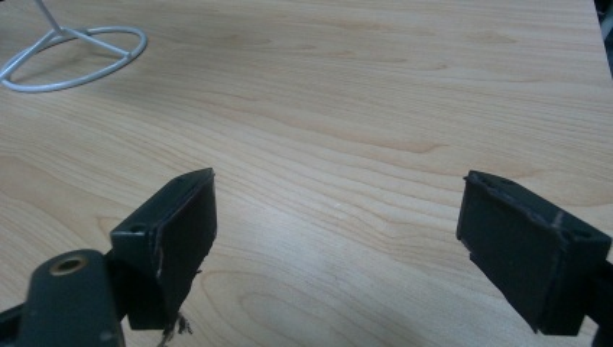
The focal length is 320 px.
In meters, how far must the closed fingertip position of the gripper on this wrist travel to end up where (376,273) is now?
0.048

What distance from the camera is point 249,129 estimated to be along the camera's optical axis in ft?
0.703

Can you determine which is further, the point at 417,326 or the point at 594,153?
the point at 594,153

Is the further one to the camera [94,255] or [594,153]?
[594,153]

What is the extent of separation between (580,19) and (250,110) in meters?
0.315

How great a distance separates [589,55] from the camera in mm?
244

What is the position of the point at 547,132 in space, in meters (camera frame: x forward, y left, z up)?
(0.188, -0.145, 0.025)

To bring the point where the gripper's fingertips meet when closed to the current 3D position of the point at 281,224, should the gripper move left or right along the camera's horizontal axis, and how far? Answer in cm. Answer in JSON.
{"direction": "left", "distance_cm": 2.1}

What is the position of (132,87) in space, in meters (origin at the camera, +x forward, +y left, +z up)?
(0.271, 0.151, 0.074)

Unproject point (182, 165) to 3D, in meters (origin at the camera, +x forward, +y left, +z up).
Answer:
(0.194, 0.076, 0.005)

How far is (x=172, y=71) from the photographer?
285mm

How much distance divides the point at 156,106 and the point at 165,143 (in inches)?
2.05

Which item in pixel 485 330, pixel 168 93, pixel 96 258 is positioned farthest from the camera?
pixel 168 93

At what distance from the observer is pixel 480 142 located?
18.6cm

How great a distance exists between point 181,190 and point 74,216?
13.4 cm

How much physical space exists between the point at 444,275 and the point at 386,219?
3.6 centimetres

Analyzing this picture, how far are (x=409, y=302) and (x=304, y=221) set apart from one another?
0.196 feet

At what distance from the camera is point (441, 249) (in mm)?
140

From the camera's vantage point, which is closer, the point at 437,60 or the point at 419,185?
the point at 419,185

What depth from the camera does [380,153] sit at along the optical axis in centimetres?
18.7

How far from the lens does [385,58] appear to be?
0.880 feet

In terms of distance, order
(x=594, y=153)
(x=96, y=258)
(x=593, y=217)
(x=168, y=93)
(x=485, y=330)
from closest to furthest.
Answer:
(x=96, y=258)
(x=485, y=330)
(x=593, y=217)
(x=594, y=153)
(x=168, y=93)

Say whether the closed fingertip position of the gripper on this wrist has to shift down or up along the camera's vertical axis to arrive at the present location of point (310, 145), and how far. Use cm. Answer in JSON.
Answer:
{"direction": "up", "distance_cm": 2.4}

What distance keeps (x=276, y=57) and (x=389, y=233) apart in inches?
8.05

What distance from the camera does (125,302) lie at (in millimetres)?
66

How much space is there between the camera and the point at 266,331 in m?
0.122

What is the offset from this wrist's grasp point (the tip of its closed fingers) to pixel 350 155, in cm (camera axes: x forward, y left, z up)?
(7.5, -1.8, 1.7)
